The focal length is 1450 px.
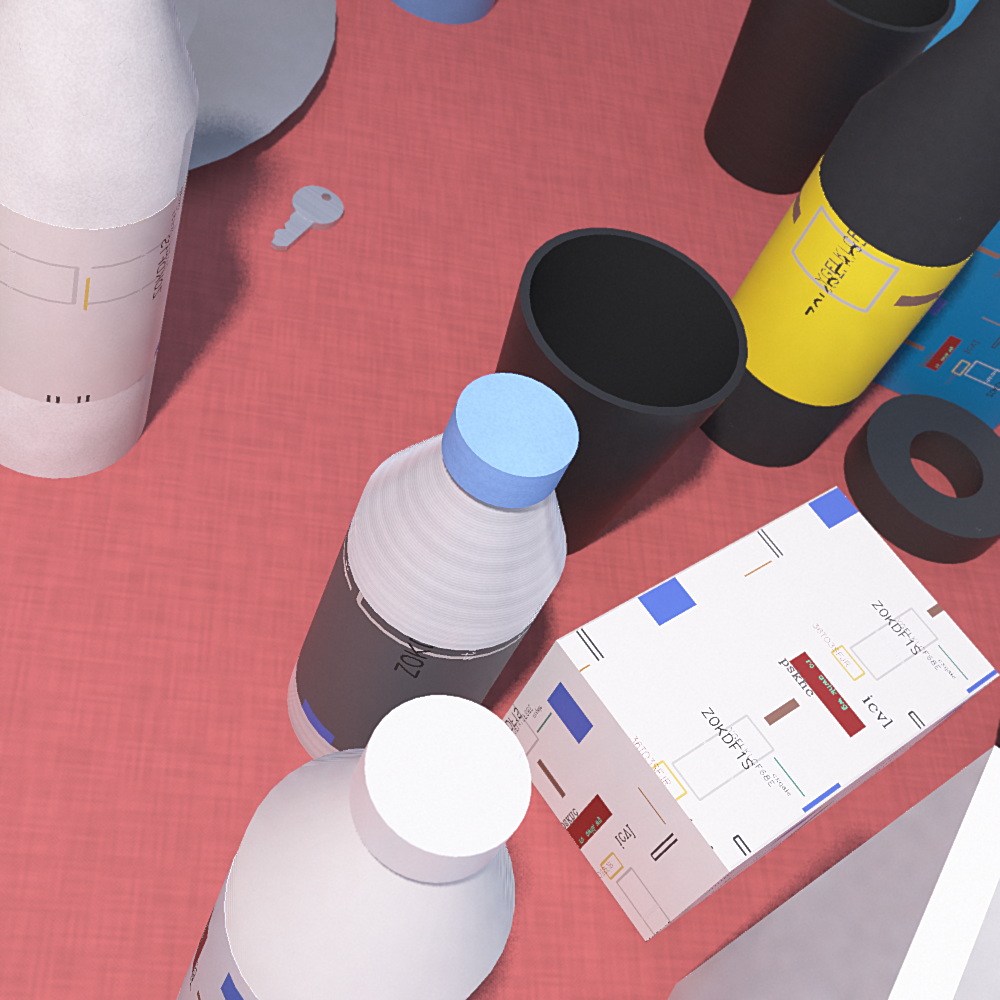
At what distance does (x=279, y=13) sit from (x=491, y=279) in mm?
151

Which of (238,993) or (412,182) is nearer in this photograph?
(238,993)

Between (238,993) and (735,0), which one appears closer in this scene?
(238,993)

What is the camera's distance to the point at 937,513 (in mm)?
547

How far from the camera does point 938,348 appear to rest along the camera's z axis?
0.58m

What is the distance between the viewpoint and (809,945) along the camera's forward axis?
1.074ft

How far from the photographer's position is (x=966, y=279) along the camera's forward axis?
554mm

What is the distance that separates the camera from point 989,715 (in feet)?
1.72

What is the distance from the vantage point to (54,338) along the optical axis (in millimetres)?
409

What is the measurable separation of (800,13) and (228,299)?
10.09 inches

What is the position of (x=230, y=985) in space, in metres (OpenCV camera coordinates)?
(-0.056, 0.101, 0.302)

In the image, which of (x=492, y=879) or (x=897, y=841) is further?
(x=897, y=841)

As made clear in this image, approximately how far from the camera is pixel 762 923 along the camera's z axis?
38.1 centimetres

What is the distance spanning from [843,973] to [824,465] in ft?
1.00

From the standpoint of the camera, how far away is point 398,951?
0.27 metres

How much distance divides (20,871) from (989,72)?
0.36m

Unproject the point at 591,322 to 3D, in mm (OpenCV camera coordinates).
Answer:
(31, -60, 488)
